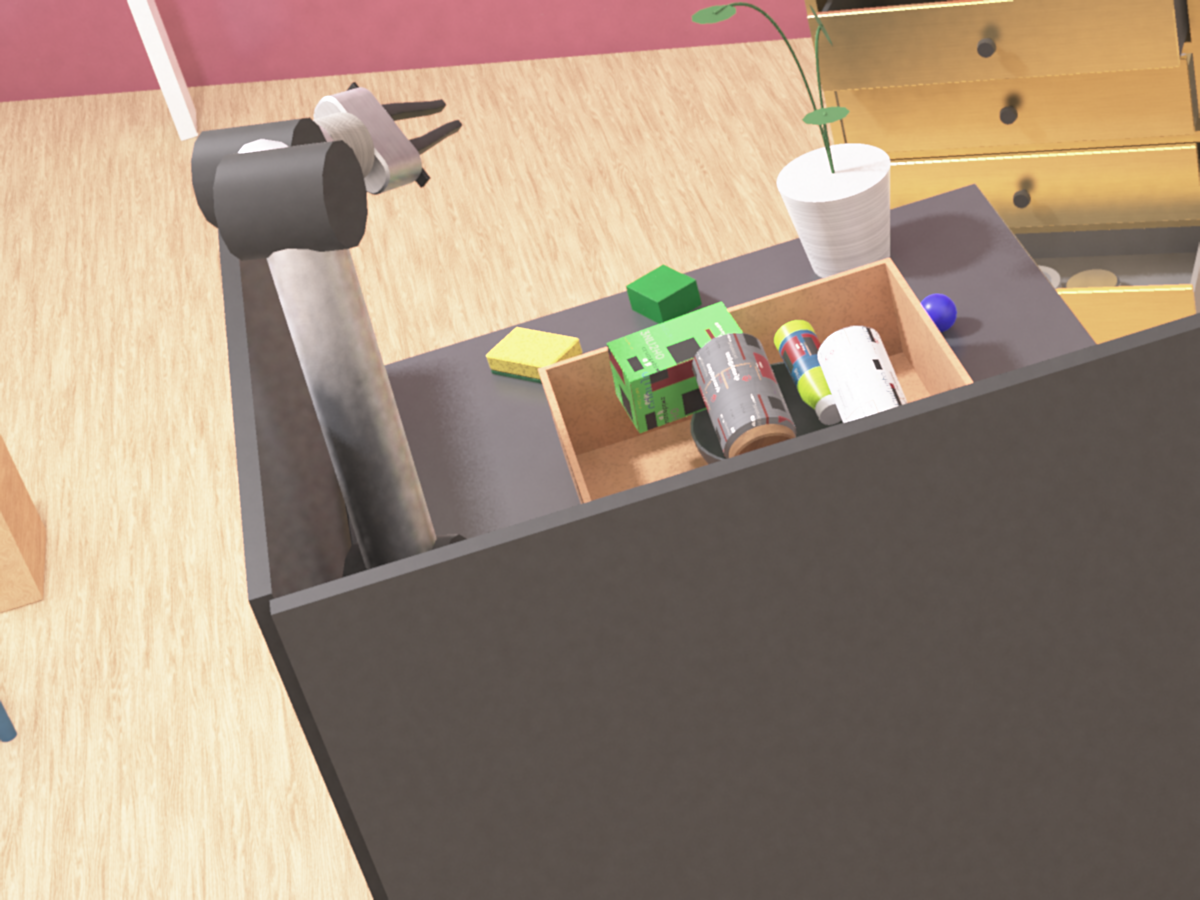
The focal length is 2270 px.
Q1. Between the can located at column 859, row 373 and the sponge located at column 530, row 353, which is nearer the lens?
A1. the can

Q2. Compared to the spot at column 579, row 701, how much farther from the lens is the block located at column 663, row 294?
A2. approx. 0.79 m

Q3. Estimate the distance that separates the bottle located at column 807, row 368 and the spot at column 668, row 319.
A3. approx. 0.37 m

Q4. What is the distance between the camera and the bottle located at column 807, row 368?
A4. approx. 2.35 m

Q5. Judging by depth only, is the spot at column 763, row 239 nearer to the viewer than the spot at column 668, row 319?
A5. no

Q6. I need the actual distance from the block located at column 663, row 294 to the can located at column 859, row 373, not the on-screen one.
A6. approx. 0.48 m

